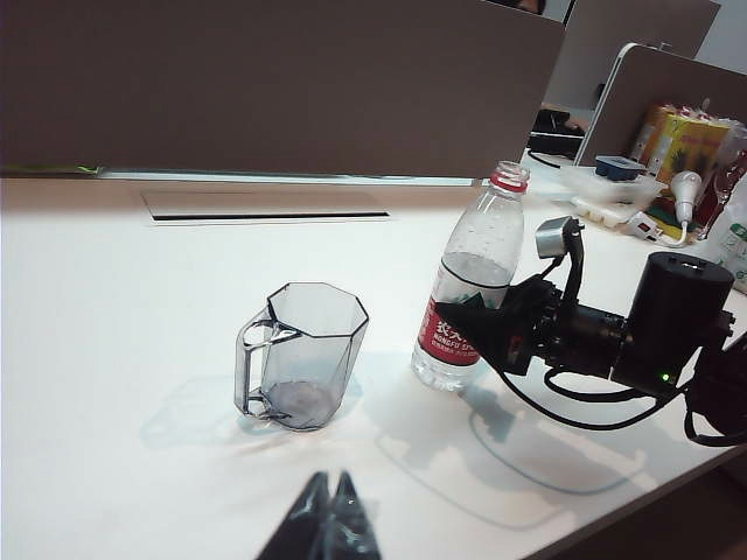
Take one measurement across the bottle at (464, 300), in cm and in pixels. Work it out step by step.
Physical span ≈ 23.1 cm
Opposite edges: (434, 386), (514, 163)
Span in the image = √((514 − 434)² + (386 − 163)²) = 237 px
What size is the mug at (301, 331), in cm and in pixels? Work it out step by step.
Physical span ≈ 12.1 cm
Opposite edges: (272, 418), (318, 283)
Span in the image = √((318 − 272)² + (418 − 283)²) = 143 px
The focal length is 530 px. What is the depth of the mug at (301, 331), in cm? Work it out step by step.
Distance from the camera = focal length × physical span / span in the image = 530 × 12.1 / 143 = 44.8 cm
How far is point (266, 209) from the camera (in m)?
0.833
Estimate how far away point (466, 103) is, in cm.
103.3
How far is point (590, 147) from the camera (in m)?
1.268
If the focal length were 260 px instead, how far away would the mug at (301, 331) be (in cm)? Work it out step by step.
Distance from the camera = focal length × physical span / span in the image = 260 × 12.1 / 143 = 22.0 cm
